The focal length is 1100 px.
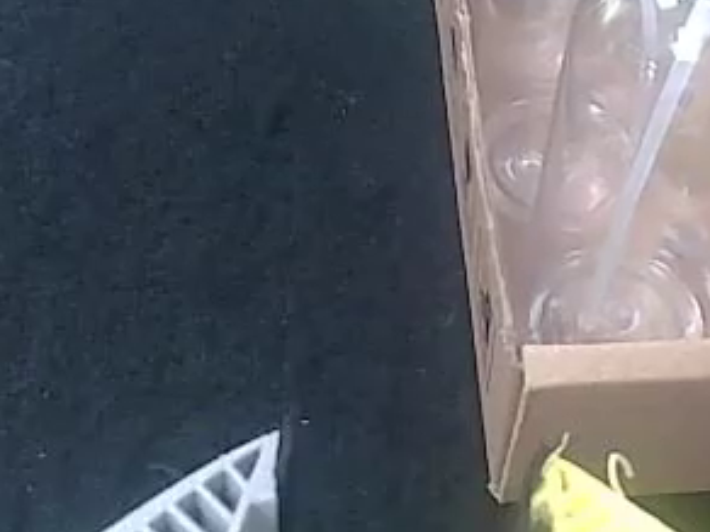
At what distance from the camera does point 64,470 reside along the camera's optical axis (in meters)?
0.221

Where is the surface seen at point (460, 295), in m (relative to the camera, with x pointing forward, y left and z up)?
(0.241, -0.023, -0.006)

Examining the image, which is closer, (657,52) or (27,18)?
(657,52)

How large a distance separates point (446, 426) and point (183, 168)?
0.291 feet

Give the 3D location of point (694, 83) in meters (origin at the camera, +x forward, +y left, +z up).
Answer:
(0.151, -0.047, 0.025)

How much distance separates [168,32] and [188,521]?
7.73 inches

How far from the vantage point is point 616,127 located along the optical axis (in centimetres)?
16.3

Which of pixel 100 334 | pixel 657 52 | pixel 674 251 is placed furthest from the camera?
pixel 100 334

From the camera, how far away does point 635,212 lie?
0.176 metres

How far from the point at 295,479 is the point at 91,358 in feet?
0.169

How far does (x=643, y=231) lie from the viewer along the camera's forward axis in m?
0.183

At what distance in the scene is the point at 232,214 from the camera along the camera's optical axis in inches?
9.98

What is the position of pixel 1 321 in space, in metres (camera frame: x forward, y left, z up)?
(0.240, 0.076, -0.012)

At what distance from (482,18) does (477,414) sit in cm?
9.9

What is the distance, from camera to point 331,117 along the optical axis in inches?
10.58

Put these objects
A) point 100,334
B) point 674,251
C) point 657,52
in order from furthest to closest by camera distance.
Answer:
point 100,334 → point 674,251 → point 657,52

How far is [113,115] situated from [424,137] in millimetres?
76

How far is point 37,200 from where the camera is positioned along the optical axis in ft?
0.842

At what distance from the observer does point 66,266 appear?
247 millimetres

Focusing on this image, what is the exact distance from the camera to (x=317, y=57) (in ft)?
0.917

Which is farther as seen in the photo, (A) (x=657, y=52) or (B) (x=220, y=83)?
(B) (x=220, y=83)

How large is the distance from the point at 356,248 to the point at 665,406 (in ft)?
0.305
